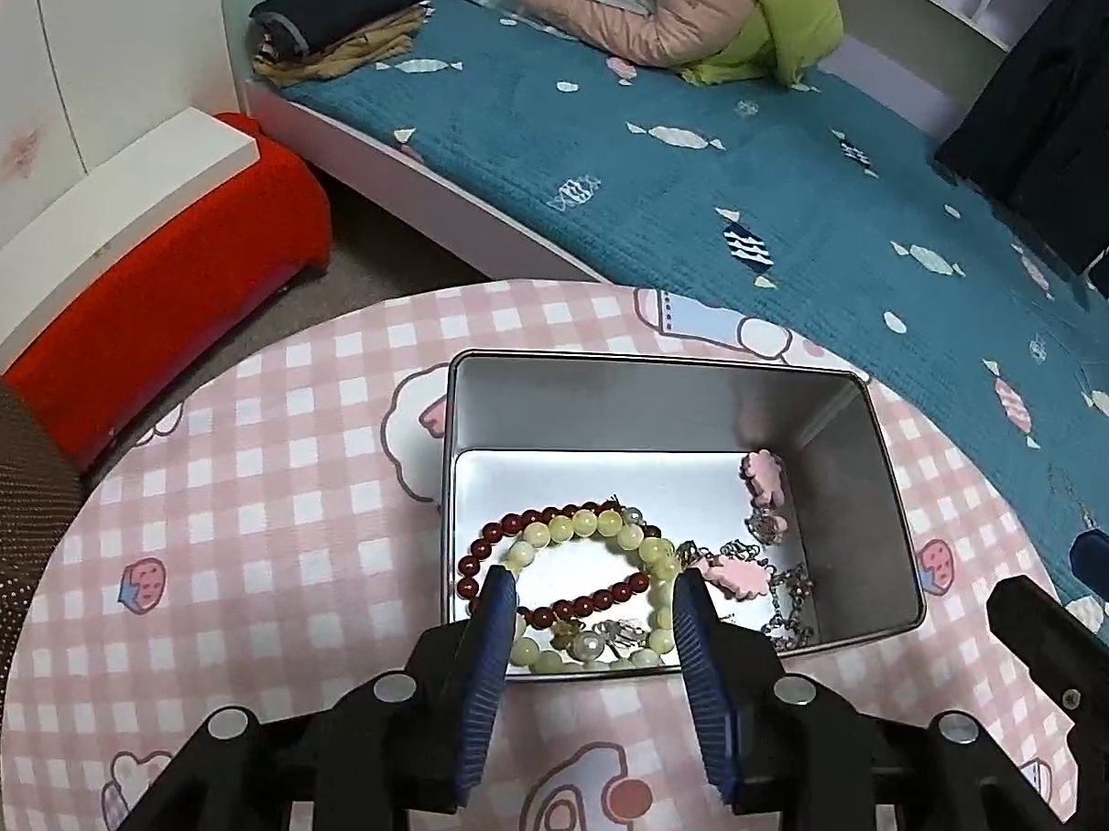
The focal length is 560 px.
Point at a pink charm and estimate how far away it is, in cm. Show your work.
Pixel: (763, 469)
Edge pixels: (759, 451), (765, 507)
Span in the image = √((765 - 759)² + (507 - 451)²) = 56 px
Actual span ≈ 2.4 cm
Distance = focal length · actual span / span in the image = 560 · 2.4 / 56 = 24.0 cm
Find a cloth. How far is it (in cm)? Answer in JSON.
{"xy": [793, 27], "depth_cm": 88.7}
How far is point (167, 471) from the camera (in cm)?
18.5
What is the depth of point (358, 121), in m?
0.76
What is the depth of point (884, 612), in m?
0.17
